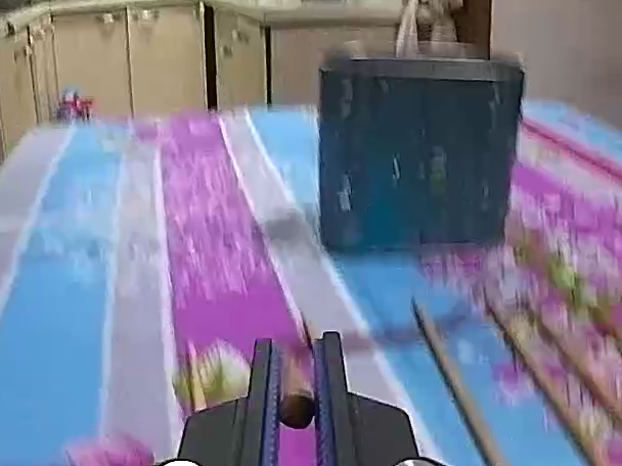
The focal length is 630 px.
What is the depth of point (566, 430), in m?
0.282
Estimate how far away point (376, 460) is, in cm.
8.4
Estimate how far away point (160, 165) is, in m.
0.660
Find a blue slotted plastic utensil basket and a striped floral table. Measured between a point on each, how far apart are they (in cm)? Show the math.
Blue slotted plastic utensil basket: pixel (420, 157), depth ≈ 43.8 cm
Striped floral table: pixel (91, 311), depth ≈ 39.3 cm
Gap across the image ≈ 24.4 cm
Depth gap = 43.8 - 39.3 = 4.5 cm
Straight-line distance = √(gap across the image² + depth gap²) = √(24.4² + 4.5²) = 24.8 cm
